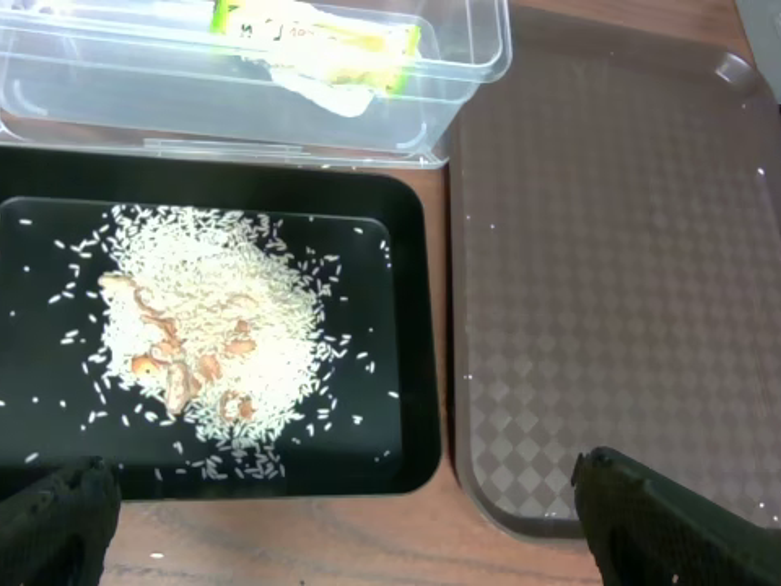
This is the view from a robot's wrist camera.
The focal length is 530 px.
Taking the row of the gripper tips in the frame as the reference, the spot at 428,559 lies below it.
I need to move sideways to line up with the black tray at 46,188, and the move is 178 millimeters to the left.
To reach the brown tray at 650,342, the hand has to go right.
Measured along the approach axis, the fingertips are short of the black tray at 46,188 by 242 millimeters.
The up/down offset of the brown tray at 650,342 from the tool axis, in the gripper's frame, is 119 millimeters down.
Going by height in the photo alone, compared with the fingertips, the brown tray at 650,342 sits higher.
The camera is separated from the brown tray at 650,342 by 366 millimeters.
